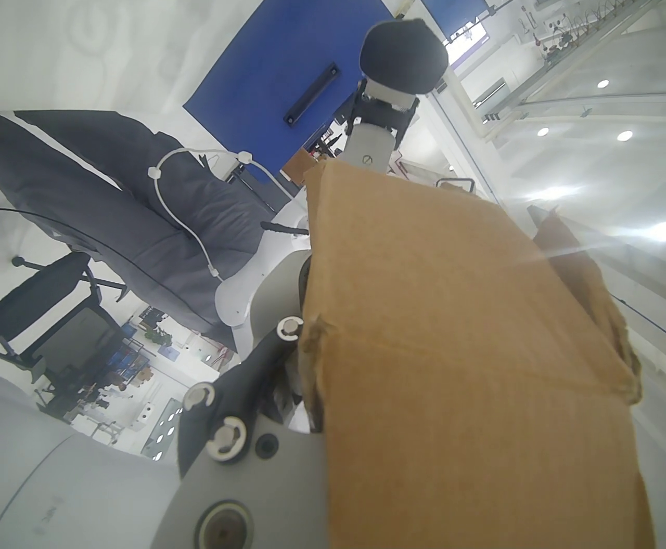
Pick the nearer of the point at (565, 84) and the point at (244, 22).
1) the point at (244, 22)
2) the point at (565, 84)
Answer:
1
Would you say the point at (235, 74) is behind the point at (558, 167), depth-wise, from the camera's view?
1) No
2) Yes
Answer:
1
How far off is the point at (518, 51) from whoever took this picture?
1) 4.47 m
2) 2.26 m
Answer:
1
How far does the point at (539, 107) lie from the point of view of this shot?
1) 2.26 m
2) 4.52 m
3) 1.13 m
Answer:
2
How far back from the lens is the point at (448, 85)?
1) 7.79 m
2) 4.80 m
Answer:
2
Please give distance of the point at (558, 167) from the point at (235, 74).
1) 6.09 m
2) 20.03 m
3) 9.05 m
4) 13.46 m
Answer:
1
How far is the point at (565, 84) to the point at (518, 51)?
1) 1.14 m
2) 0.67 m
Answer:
1
